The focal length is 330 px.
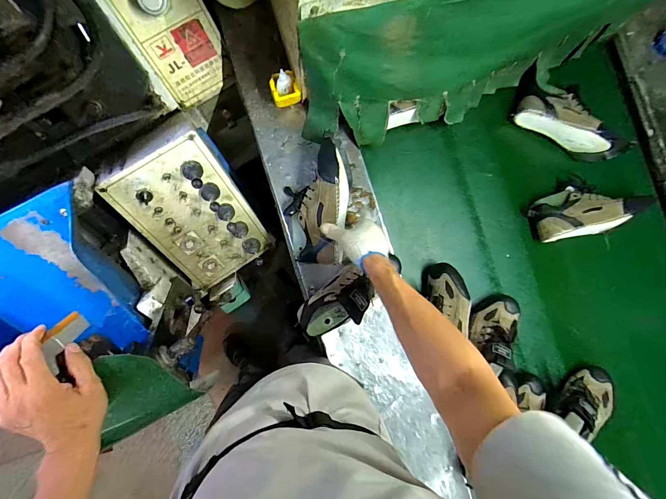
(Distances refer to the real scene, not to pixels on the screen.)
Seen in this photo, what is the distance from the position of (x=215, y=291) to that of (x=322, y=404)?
1.681 feet

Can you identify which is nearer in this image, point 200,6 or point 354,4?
point 354,4

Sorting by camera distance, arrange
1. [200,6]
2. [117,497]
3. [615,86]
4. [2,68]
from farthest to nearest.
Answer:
1. [117,497]
2. [615,86]
3. [200,6]
4. [2,68]

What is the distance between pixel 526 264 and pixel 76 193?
0.999 metres

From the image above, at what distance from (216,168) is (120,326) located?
1.350ft

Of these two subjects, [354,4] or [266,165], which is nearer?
[354,4]

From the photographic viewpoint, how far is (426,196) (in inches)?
32.80

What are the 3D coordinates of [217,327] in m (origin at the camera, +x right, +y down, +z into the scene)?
(-0.491, 0.329, 1.387)

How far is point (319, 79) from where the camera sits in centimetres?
64.9

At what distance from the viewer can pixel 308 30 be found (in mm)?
543

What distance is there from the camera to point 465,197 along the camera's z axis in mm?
870

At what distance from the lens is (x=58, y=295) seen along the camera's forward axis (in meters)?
0.635

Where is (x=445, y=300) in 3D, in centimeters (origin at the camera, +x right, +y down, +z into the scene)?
(26.3, 12.0, 76.1)

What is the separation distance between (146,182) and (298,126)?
0.357 m

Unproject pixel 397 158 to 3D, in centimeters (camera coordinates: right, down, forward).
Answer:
(16.4, -23.3, 83.5)

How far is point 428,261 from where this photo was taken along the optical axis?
0.860 metres

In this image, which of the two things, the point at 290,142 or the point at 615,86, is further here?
the point at 615,86

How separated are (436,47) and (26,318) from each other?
960 millimetres

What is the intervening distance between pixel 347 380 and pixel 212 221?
47.2 cm

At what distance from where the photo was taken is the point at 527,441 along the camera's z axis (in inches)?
10.11

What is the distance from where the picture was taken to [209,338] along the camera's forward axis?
54.12 inches

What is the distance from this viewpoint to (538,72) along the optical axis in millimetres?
851

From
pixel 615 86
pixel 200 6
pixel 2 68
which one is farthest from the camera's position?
pixel 615 86
